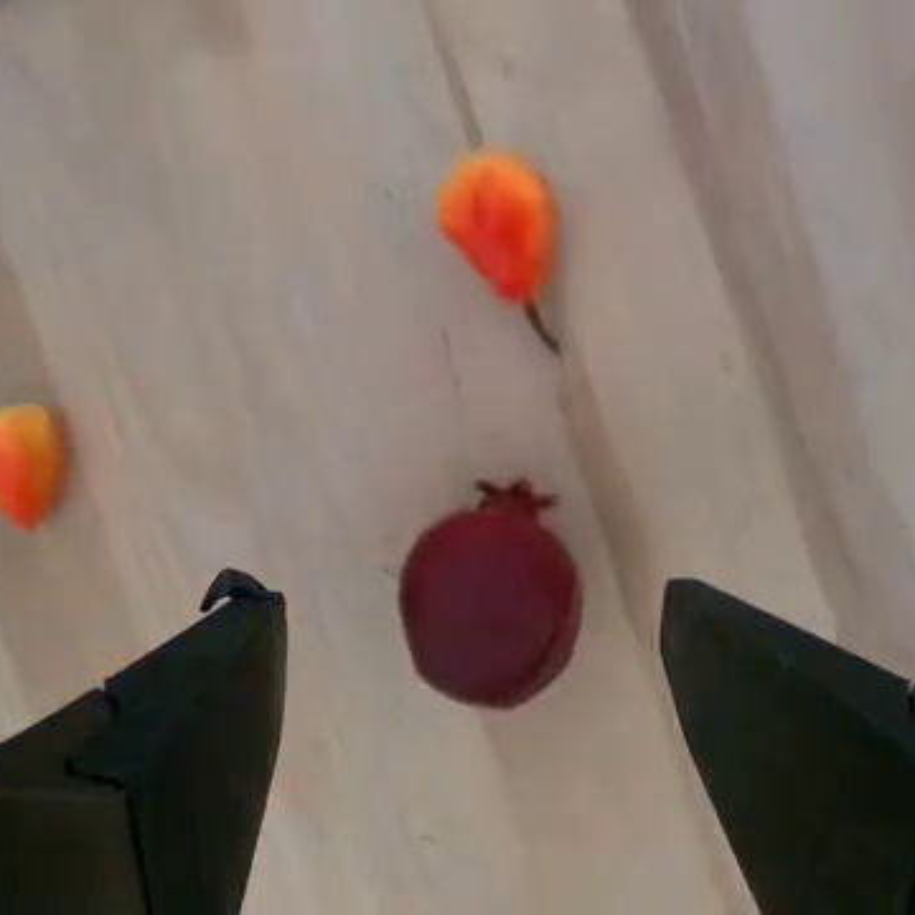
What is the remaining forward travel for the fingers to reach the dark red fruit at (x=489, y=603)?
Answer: 6.2 centimeters
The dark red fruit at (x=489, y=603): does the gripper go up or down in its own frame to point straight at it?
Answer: Down
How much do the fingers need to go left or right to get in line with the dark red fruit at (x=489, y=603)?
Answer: Right: 1.0 centimeters
